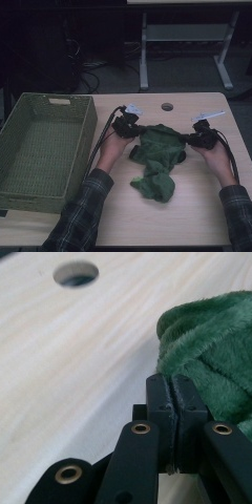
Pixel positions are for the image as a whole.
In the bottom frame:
closest to cam between the spot at pixel (191, 390) and the spot at pixel (117, 369)?
the spot at pixel (191, 390)

Distance of the spot at pixel (173, 446) relative to the spot at pixel (152, 264), in centimetres?
approximately 24.3 cm

Estimate how far from the lens the spot at pixel (152, 264) is. Answer in centimetres.
approximately 26.4 cm

Tell me the distance from the viewpoint to the spot at pixel (169, 407). Answer in centimetres.
approximately 7.8 cm

What distance is the spot at pixel (78, 406) from the camera at, in centimetres?
approximately 17.3 cm

